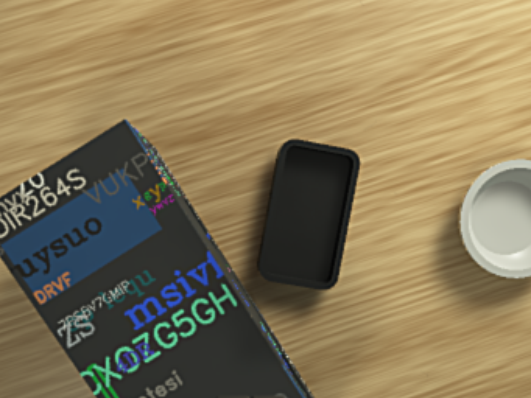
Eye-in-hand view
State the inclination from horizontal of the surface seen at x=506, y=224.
about 0 deg

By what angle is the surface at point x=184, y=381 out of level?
about 0 deg

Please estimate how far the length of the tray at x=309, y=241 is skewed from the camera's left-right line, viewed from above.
about 80 deg

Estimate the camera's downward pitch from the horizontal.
about 83 deg

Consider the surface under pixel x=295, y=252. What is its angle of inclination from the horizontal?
about 0 deg

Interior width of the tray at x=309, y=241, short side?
about 3.8 centimetres

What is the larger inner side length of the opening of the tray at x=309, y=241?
about 7.3 centimetres

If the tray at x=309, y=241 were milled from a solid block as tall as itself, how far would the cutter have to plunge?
about 0.8 centimetres

